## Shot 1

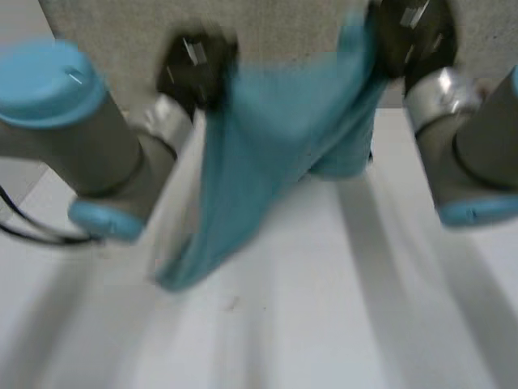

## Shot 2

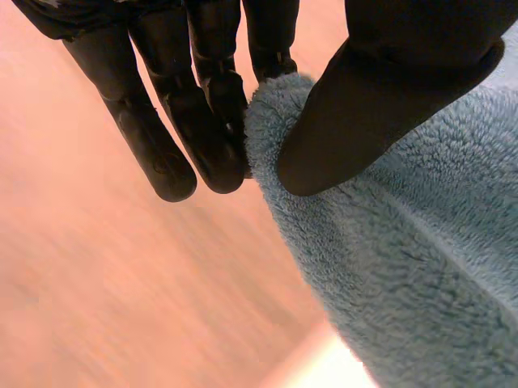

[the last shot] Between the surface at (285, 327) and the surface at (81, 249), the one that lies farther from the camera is the surface at (285, 327).
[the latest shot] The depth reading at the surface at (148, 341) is 21.1 inches.
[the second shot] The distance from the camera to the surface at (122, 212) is 21.9 inches.
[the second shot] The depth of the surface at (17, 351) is 18.5 inches.
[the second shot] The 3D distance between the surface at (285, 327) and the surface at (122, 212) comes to 15.0 inches.
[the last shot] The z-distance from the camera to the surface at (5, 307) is 18.6 inches.
